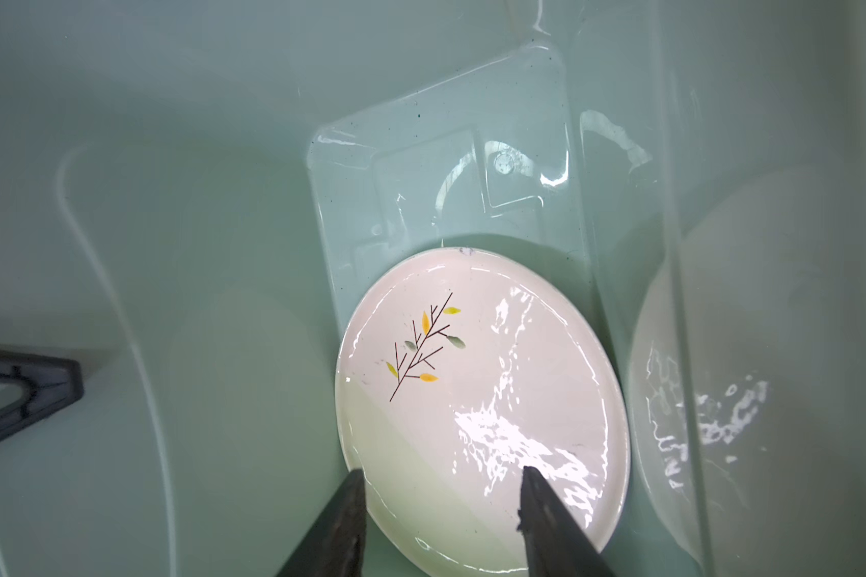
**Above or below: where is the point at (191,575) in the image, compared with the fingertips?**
Below

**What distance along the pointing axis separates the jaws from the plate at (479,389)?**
12.1 centimetres

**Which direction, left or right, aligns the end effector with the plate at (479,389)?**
Right

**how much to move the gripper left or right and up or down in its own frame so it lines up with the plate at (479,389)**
Right 2.7 centimetres / down 7.1 centimetres

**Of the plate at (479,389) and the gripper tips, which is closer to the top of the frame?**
The plate at (479,389)

